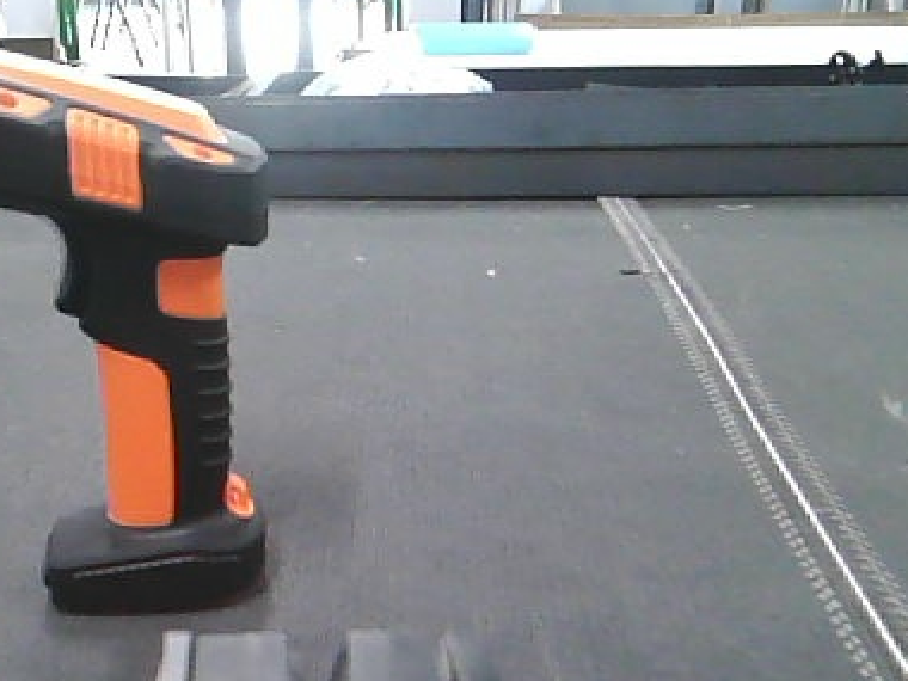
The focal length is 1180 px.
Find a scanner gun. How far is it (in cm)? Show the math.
Location: (135, 316)
Endpoints: (96, 74), (115, 612)
Span in pixels = sqrt((115 - 96)**2 + (612 - 74)**2) = 538 px
Real span ~ 18.1 cm
Distance = focal length * real span / span in pixels = 1180 * 18.1 / 538 = 39.7 cm
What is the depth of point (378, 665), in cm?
10.5
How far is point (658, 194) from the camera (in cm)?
95.2
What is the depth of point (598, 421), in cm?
55.7
